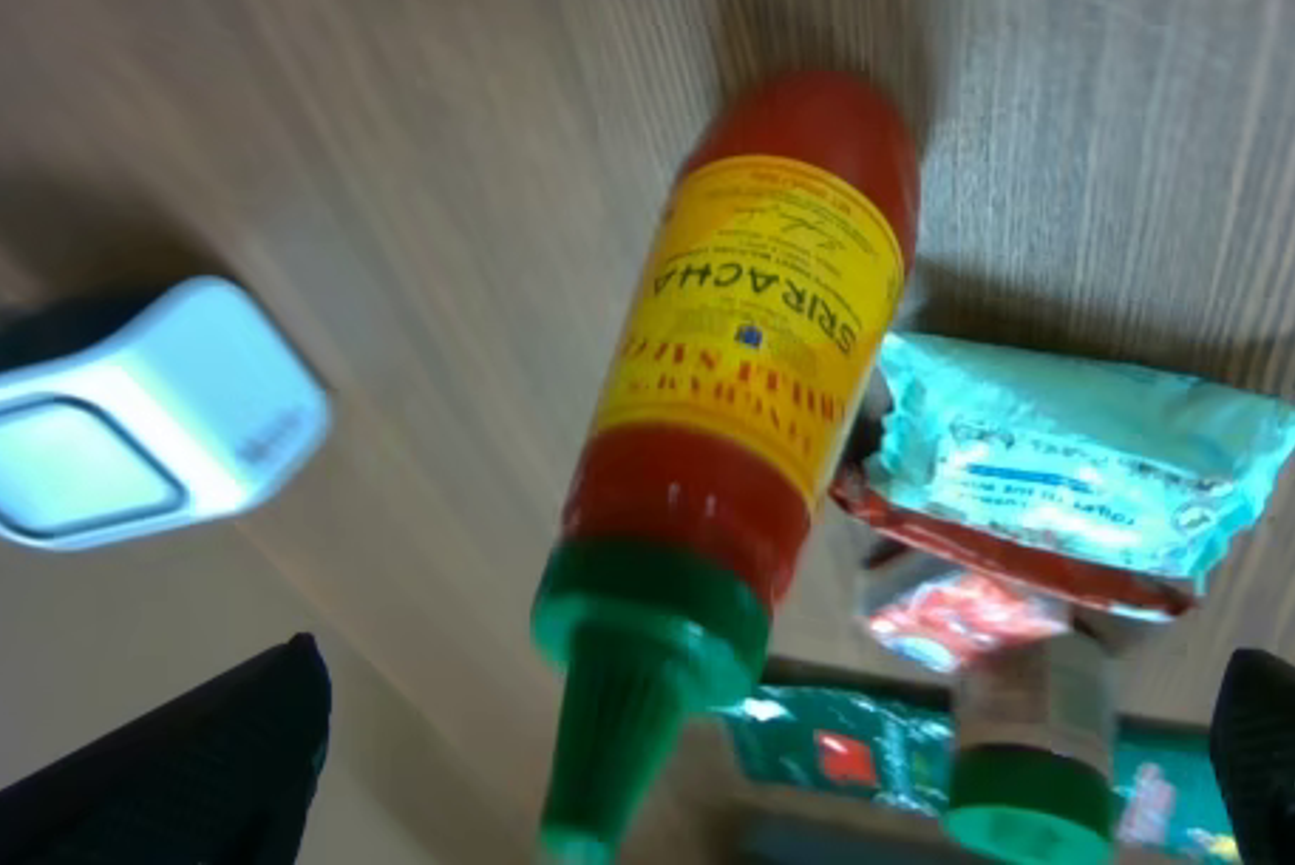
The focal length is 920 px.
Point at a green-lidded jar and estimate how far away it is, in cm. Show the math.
Pixel: (1027, 818)
Edges: (959, 750), (1109, 750)
Apparent span = 1109 − 959 = 150 px
Actual span ≈ 5.8 cm
Depth = focal length × actual span ÷ apparent span = 920 × 5.8 ÷ 150 = 35.6 cm
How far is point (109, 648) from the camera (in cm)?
47.9
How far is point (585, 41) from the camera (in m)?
0.249
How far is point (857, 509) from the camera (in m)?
0.329
